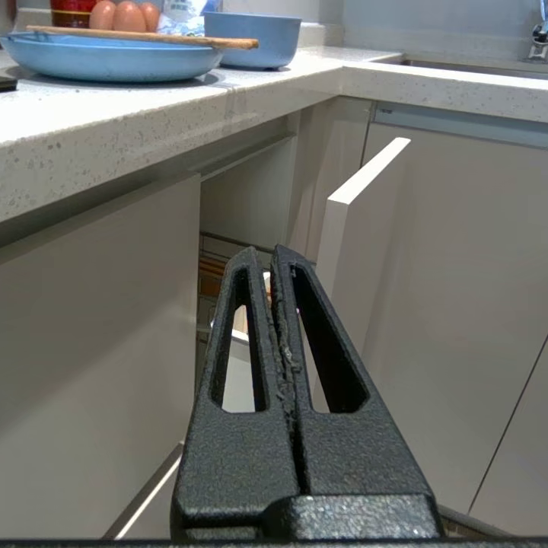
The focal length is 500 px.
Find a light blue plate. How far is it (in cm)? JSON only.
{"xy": [81, 58], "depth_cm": 37.3}
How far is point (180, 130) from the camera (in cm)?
37.1
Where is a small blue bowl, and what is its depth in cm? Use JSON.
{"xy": [273, 29], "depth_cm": 53.3}
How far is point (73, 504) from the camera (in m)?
0.430
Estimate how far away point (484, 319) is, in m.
0.763
